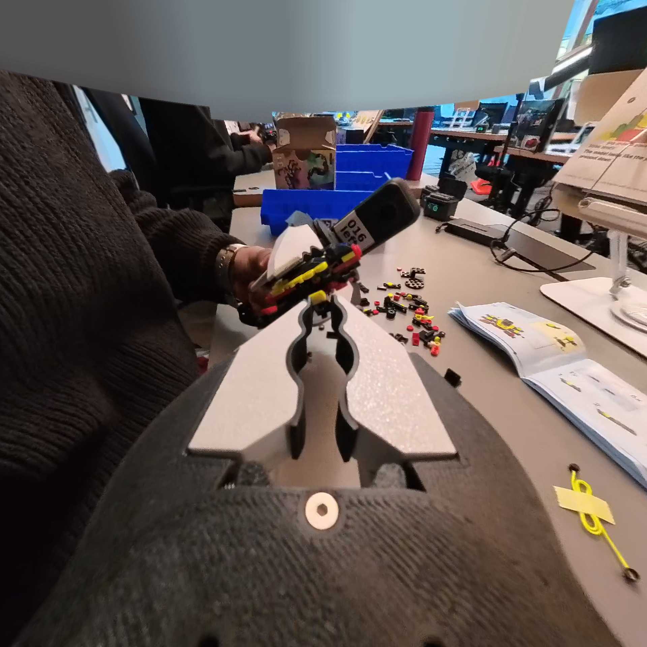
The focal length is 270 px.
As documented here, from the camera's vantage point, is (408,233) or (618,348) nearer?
(618,348)

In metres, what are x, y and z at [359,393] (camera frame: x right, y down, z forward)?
(0.010, 0.020, 0.079)

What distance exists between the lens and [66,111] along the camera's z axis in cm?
19.7

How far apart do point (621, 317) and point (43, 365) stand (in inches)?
24.48

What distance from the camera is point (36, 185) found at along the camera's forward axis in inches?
6.26

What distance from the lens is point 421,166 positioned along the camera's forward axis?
97.3cm

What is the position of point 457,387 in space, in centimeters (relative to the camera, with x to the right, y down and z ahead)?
(14.4, 6.9, 29.3)

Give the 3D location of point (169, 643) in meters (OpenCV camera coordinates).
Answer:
(-0.021, 0.043, 0.036)

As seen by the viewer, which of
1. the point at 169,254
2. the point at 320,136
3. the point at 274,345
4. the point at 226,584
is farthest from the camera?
the point at 320,136

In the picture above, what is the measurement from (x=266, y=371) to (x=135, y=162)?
126.3 centimetres

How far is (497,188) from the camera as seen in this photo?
230.3 centimetres

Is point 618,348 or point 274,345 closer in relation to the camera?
point 274,345

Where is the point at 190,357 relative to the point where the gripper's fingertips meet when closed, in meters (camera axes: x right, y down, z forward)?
(-0.146, 0.052, 0.146)

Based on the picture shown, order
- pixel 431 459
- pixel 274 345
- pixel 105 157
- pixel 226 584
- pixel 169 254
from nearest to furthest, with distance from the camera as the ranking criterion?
pixel 226 584 → pixel 431 459 → pixel 274 345 → pixel 169 254 → pixel 105 157

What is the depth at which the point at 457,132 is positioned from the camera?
226.7 centimetres

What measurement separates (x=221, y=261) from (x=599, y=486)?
0.414 metres

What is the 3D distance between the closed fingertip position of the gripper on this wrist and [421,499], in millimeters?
113

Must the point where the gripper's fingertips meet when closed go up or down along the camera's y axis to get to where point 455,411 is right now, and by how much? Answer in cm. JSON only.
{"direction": "down", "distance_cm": 3.8}

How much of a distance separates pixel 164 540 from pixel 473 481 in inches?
2.38

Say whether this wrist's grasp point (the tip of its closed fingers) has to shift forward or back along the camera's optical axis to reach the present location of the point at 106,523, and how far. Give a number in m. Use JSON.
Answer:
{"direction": "back", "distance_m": 0.101}

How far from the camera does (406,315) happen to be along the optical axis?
0.395 m

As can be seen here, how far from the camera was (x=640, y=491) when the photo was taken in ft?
0.703

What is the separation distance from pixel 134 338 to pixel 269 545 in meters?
0.245

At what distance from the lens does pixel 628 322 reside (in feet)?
1.224

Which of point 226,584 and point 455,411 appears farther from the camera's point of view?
point 455,411

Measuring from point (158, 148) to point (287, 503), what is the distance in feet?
4.111

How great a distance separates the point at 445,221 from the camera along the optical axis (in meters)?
0.723
